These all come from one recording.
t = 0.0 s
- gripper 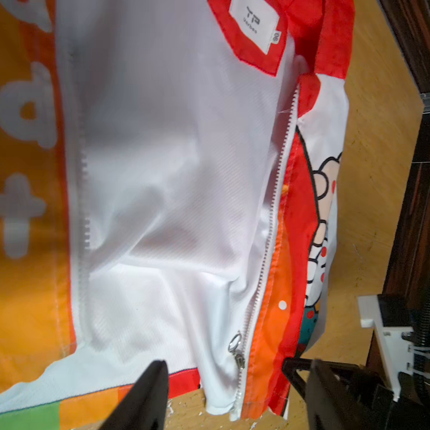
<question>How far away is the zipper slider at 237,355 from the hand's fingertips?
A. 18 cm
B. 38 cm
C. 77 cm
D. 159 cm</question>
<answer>A</answer>
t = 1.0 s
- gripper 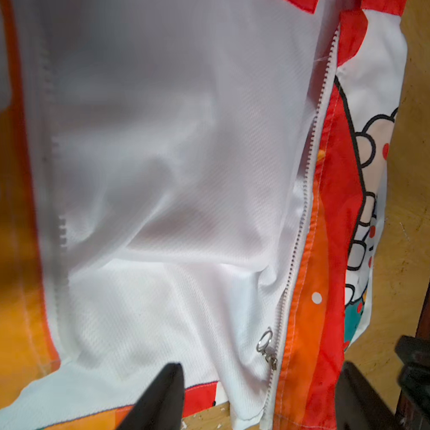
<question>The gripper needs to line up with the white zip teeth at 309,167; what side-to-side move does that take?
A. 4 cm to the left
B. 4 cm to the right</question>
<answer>B</answer>
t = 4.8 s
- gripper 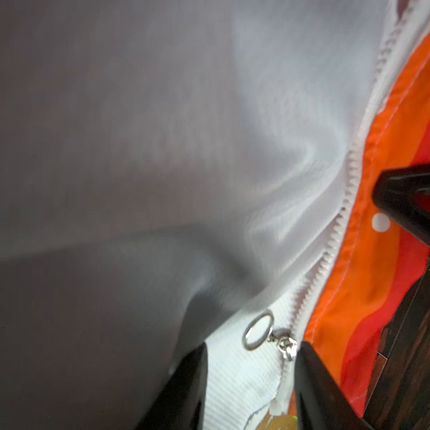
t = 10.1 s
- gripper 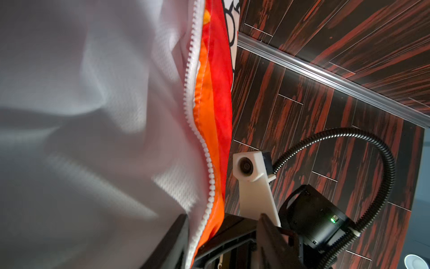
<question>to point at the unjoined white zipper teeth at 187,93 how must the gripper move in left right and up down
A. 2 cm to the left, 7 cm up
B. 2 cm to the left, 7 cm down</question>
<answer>A</answer>
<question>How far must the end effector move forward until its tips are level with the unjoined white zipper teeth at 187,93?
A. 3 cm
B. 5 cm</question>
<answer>A</answer>
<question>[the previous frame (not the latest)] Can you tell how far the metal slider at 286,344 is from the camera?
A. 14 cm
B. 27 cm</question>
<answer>A</answer>
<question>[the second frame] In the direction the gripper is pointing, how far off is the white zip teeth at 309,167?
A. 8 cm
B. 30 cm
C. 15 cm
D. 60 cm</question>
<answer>C</answer>
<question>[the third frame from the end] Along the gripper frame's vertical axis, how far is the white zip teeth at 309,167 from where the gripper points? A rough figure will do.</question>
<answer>2 cm up</answer>
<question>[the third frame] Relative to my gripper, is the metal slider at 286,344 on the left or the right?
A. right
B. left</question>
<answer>A</answer>
